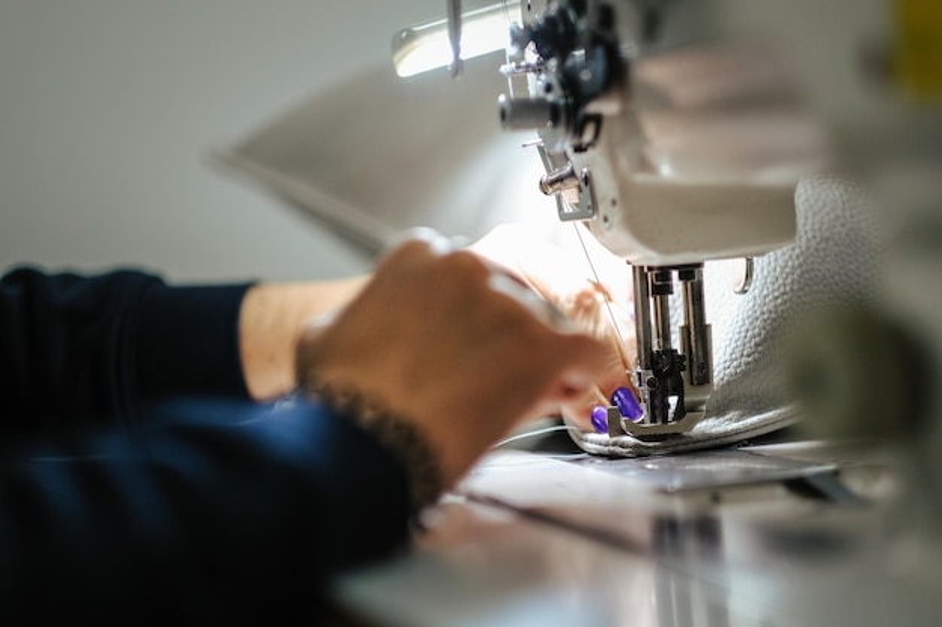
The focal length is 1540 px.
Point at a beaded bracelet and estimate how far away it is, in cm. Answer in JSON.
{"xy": [387, 436], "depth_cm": 46.0}
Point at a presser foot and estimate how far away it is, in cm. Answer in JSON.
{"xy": [649, 427], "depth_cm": 60.8}
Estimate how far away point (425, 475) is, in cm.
46.6
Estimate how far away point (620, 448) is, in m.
0.624
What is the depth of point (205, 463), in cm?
44.6
